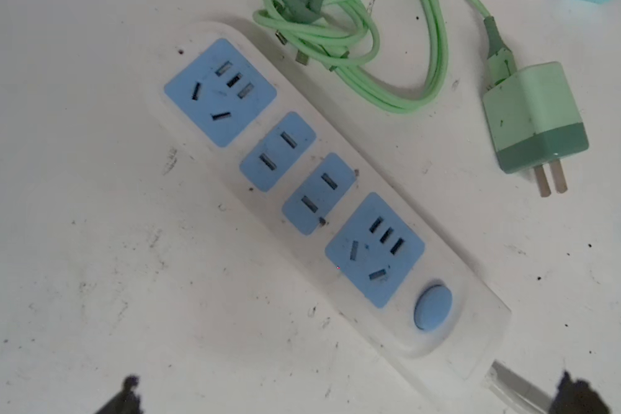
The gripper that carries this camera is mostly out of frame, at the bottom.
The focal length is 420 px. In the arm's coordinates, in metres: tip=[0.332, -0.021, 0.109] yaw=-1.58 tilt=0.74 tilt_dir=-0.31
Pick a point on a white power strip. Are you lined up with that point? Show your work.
White power strip: pixel (239, 117)
Where the gripper would land if it went straight down: (279, 345)
Gap right in the picture ~ -0.023 m
Gap up in the picture ~ 0.089 m
Picture right, in the arm's axes = (cos(yaw), sin(yaw)) = (cos(-1.58), sin(-1.58)) = (-0.009, -1.000)
Picture up, in the arm's axes = (-sin(yaw), cos(yaw)) = (1.000, -0.009)
Move = gap right * picture right + gap up * picture up = -0.023 * (-0.009, -1.000) + 0.089 * (1.000, -0.009) = (0.089, 0.022) m
New position = tip + move = (0.332, -0.021) + (0.089, 0.022) = (0.421, 0.001) m
Distance to move = sqrt(0.089**2 + 0.022**2) = 0.092 m
Lined up (within 0.02 m)? 0.092 >= 0.02, so no
